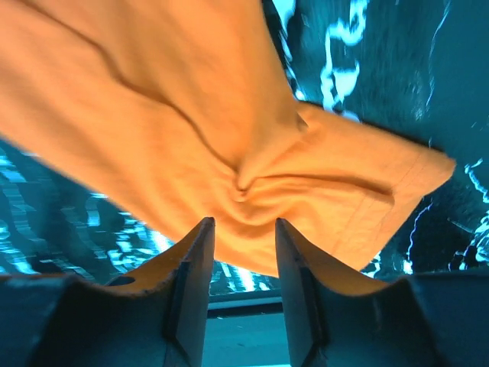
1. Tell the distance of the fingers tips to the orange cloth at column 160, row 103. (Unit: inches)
Approximately 4.0 inches
